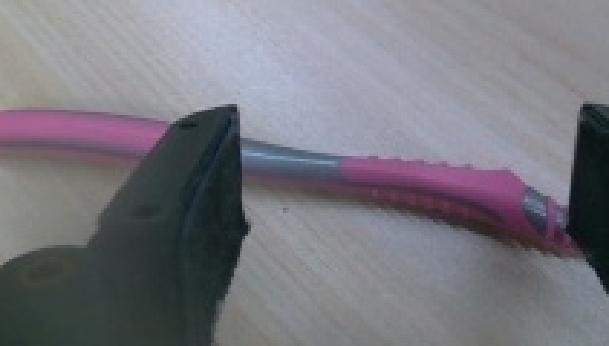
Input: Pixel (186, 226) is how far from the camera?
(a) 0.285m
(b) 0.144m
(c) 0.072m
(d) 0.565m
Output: c
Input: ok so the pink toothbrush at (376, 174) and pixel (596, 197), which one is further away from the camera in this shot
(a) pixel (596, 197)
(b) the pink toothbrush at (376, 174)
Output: b
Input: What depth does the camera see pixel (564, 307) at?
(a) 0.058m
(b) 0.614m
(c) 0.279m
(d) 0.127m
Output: d
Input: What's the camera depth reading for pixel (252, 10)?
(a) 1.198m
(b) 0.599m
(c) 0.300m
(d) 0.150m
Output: d
